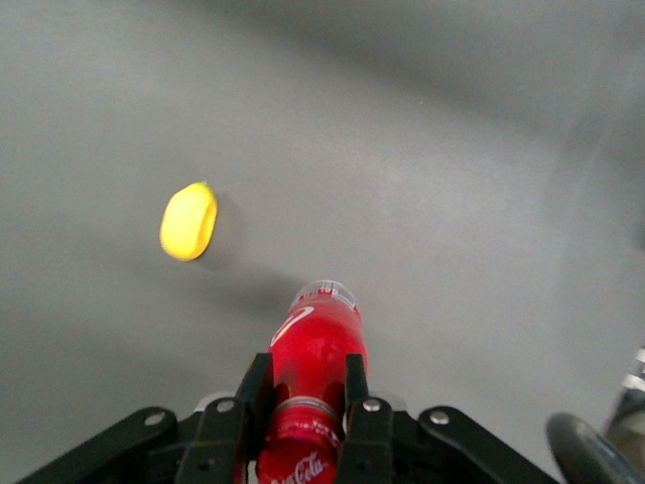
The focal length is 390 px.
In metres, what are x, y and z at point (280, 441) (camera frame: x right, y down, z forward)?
(-0.014, 0.061, 0.118)

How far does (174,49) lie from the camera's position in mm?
444

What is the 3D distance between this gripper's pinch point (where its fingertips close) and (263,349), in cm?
33.4

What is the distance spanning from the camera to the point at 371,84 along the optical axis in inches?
17.34

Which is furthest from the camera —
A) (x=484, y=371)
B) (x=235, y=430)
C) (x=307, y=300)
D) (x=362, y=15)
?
(x=484, y=371)

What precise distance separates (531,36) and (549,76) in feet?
0.158

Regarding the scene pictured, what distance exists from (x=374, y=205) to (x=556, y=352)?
0.282m

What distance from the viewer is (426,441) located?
3.85 inches

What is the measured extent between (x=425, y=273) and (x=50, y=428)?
1.679 ft

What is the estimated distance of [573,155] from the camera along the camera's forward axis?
0.441m

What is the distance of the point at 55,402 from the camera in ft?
1.603

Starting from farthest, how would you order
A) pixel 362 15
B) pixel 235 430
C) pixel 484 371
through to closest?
pixel 484 371 > pixel 362 15 > pixel 235 430

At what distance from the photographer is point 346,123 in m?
0.445

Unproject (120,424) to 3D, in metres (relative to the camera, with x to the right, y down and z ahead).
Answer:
(-0.055, 0.048, 0.102)

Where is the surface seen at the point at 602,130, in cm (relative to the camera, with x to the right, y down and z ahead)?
(31.3, -12.7, 43.7)

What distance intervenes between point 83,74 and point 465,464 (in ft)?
1.776

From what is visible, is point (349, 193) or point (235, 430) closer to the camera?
point (235, 430)

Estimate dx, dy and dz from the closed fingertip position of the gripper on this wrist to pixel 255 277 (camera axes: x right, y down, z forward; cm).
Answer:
(-7.6, -1.1, 31.0)

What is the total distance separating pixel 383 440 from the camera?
0.092 metres

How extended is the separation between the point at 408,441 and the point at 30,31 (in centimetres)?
58.4

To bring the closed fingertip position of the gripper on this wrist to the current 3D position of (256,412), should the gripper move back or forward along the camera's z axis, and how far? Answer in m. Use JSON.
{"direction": "back", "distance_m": 0.033}

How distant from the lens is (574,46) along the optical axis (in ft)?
1.412

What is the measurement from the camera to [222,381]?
478 mm

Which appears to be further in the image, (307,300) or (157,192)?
(157,192)

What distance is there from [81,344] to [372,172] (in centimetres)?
41.6

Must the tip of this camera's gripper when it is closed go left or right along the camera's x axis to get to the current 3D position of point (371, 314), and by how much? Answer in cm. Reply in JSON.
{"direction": "right", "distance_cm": 6.3}
